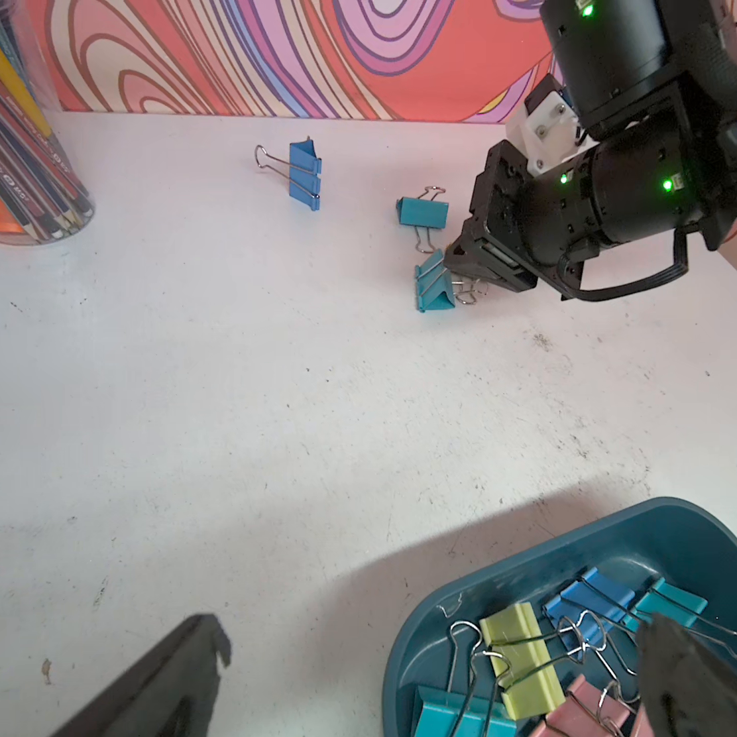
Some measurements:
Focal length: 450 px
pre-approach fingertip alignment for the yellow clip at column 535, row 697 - Right 59 millimeters, down 155 millimeters.
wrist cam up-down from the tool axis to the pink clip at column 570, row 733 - Down 177 millimeters.
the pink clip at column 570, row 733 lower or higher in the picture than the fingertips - Lower.
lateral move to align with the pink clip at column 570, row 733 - Right 80 millimeters.
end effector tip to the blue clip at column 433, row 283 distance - 345 millimeters.
